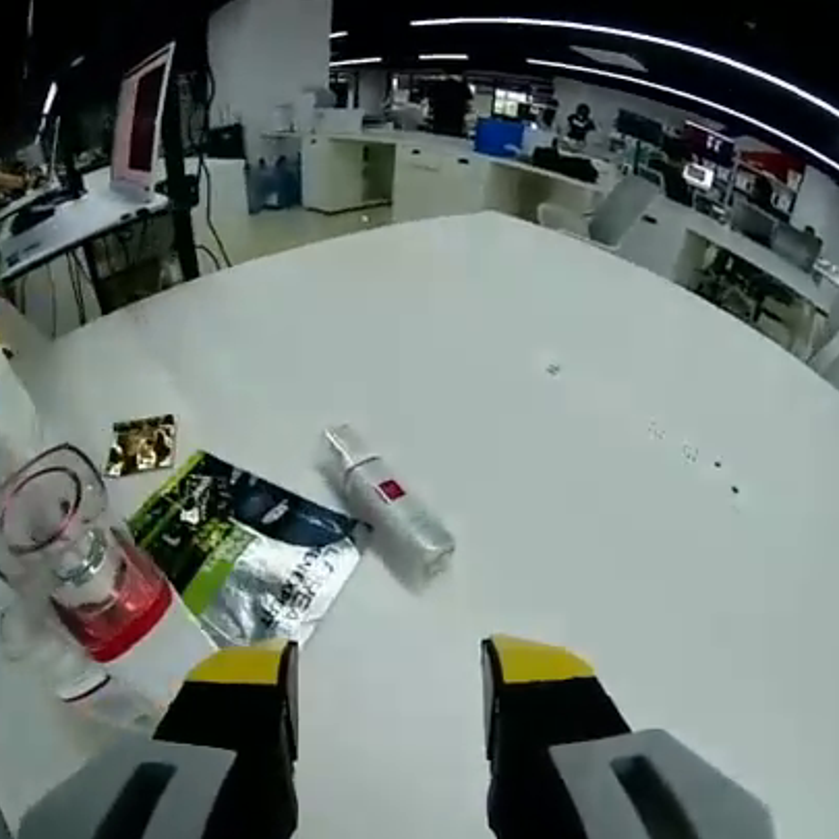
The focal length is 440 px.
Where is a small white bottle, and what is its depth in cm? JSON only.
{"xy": [415, 545], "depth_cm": 24.9}
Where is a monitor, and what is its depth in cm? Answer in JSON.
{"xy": [135, 156], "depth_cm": 48.6}
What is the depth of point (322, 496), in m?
0.30
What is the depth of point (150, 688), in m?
0.12
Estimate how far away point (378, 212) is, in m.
3.29
